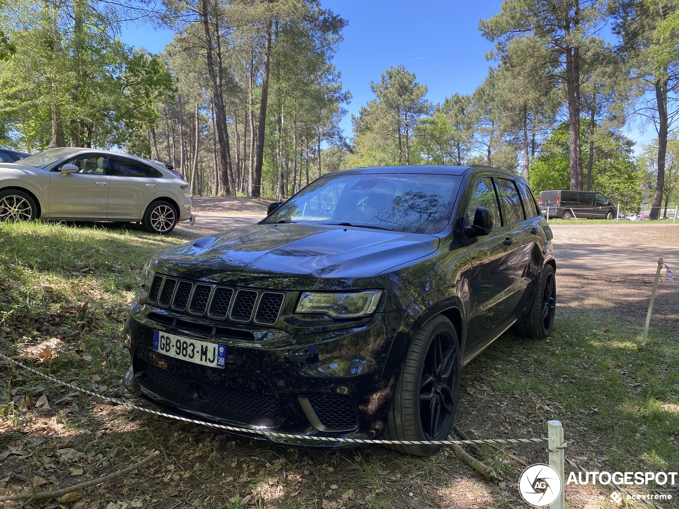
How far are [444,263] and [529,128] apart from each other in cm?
4742

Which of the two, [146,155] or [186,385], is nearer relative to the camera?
[186,385]

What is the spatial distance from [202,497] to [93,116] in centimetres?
1731

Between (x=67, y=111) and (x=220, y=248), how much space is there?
16306 millimetres

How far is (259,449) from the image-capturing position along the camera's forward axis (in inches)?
105

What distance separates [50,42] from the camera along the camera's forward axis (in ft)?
48.5

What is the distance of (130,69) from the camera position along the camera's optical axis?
17891mm

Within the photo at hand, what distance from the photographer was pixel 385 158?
2108 inches

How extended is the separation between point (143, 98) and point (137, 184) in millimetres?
12024

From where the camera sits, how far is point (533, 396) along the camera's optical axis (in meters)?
3.55

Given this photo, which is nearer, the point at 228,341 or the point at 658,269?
the point at 228,341

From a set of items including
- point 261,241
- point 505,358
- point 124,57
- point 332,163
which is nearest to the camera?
point 261,241

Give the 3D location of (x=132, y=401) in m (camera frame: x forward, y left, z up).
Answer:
(3.18, 1.47, -1.05)

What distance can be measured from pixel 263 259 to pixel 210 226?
1115 centimetres

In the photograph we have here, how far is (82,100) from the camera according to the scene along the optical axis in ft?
51.8

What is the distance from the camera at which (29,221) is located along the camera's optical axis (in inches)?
286

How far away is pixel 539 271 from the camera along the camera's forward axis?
15.9ft

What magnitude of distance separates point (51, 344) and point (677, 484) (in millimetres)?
4457

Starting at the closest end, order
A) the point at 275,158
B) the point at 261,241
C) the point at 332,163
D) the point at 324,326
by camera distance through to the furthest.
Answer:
the point at 324,326 < the point at 261,241 < the point at 275,158 < the point at 332,163

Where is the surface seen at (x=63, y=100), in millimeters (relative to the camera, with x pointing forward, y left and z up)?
(15305, 9430, 5279)

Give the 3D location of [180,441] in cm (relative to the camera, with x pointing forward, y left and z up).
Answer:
(270, 96, -113)

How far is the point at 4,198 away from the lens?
7.19 m

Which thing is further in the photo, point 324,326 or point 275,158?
point 275,158
